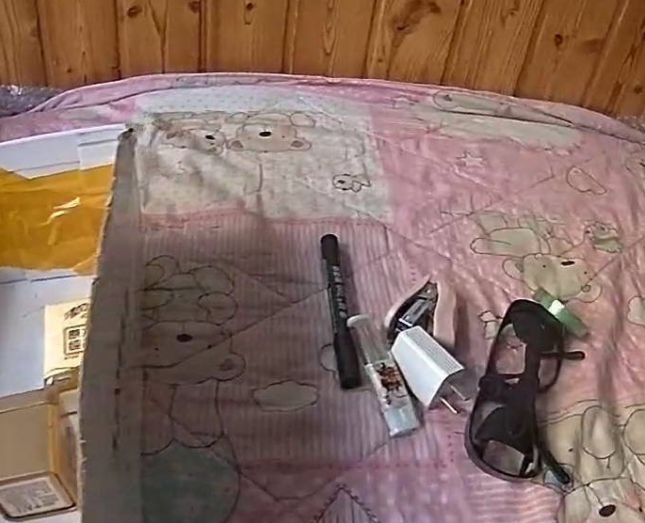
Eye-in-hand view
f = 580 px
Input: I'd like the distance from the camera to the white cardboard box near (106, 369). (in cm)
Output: Looks like 23.0 cm.
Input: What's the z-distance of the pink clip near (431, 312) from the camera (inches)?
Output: It's 15.3 in away.
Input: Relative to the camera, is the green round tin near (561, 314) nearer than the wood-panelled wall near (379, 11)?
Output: Yes
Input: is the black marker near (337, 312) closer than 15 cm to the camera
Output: No
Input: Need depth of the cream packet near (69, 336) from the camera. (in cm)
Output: Estimated at 33.0 cm.
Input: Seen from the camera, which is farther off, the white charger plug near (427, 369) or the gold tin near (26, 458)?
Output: The white charger plug lies farther out.
